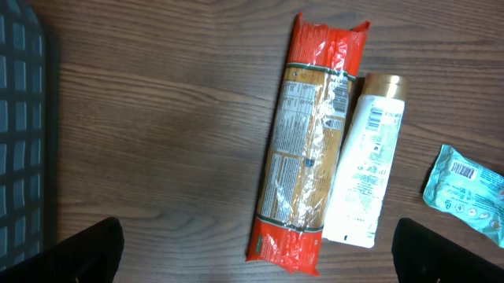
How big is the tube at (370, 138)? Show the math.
Actual span ≈ 21.0 cm
Edges: (346, 243), (385, 75)
Span in the image = sqrt((385 - 346)^2 + (243 - 75)^2) = 172 px
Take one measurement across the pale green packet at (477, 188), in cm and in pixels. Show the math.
Actual span ≈ 7.1 cm
Edges: (460, 218), (488, 169)
Span in the image = sqrt((488 - 460)^2 + (218 - 169)^2) = 56 px
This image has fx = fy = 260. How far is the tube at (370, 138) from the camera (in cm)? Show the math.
Distance = focal length * actual span / span in the image = 260 * 21.0 / 172 = 31.7 cm
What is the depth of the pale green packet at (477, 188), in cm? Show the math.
Distance = focal length * actual span / span in the image = 260 * 7.1 / 56 = 33.0 cm
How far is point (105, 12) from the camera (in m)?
0.297
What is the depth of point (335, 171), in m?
0.313
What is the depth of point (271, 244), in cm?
29.7
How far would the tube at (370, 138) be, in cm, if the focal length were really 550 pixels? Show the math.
Distance = focal length * actual span / span in the image = 550 * 21.0 / 172 = 67.2 cm
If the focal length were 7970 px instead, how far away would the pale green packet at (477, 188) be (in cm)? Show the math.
Distance = focal length * actual span / span in the image = 7970 * 7.1 / 56 = 1010.5 cm
